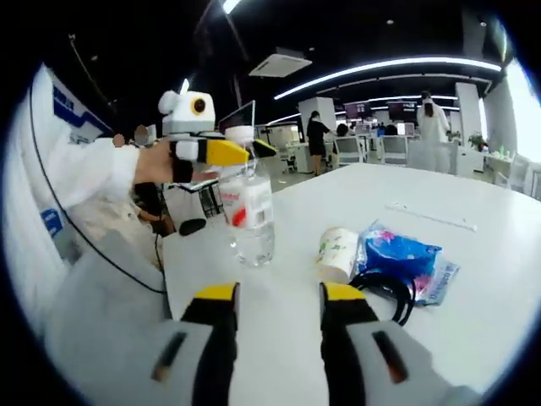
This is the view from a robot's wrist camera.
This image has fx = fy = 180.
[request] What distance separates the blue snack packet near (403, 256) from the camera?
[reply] 208 mm.
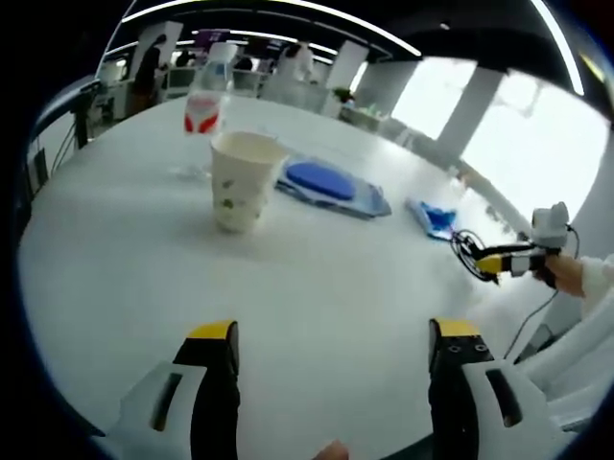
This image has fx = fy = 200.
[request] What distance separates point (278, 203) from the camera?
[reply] 246 mm.
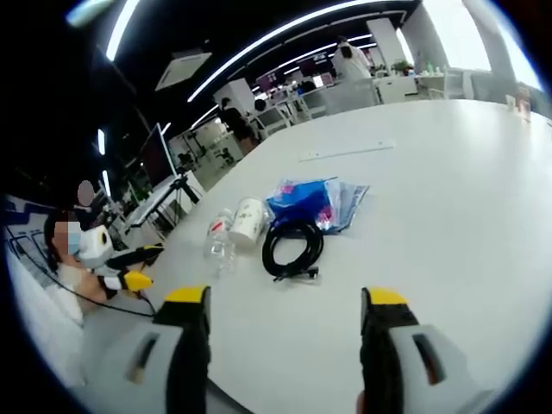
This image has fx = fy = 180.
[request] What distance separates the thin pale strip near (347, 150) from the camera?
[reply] 481 mm.
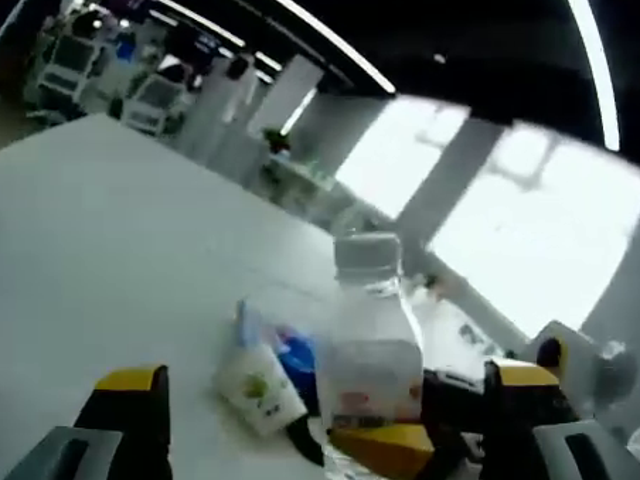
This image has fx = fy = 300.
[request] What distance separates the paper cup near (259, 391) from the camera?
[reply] 246 mm.
